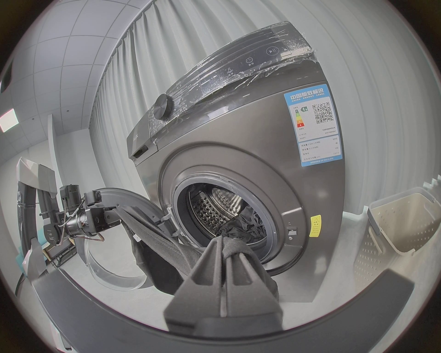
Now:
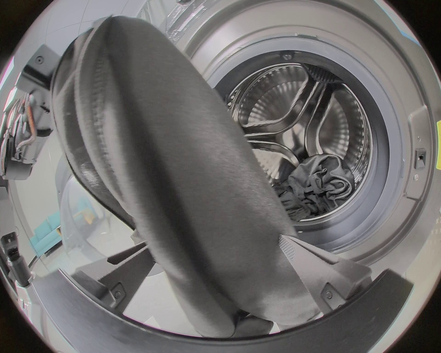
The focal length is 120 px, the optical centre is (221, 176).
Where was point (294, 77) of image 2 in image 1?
hidden
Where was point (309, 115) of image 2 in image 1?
hidden
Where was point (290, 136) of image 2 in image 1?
hidden
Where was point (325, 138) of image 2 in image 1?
hidden
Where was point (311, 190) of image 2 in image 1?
[253, 223]
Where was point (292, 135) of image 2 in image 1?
hidden
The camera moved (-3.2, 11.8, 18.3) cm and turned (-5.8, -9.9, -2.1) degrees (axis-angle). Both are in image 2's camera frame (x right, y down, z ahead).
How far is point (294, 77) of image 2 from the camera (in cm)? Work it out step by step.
Same point in image 1: hidden, so can't triangulate
Estimated depth ≈ 27.2 cm
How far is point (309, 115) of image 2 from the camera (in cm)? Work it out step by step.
Same point in image 1: hidden, so can't triangulate
Estimated depth ≈ 28.4 cm
